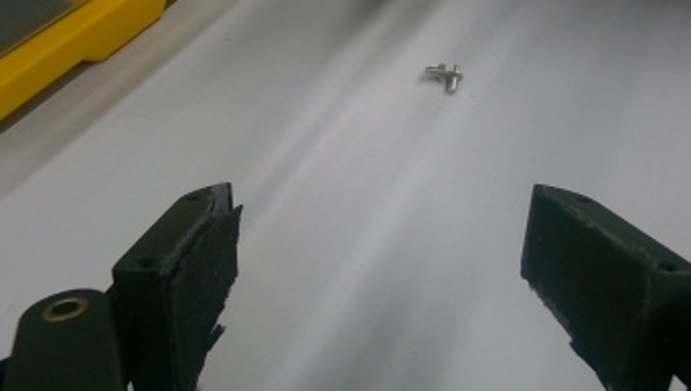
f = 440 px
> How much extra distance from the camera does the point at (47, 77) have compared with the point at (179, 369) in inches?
6.1 inches
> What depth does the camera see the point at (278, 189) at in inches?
8.4 inches
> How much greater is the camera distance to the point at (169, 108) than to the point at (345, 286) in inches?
1.8 inches
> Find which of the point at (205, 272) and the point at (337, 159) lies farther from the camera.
the point at (337, 159)
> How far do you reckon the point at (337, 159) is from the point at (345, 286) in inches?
2.6 inches
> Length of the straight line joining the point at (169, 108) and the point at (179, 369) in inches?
7.6 inches
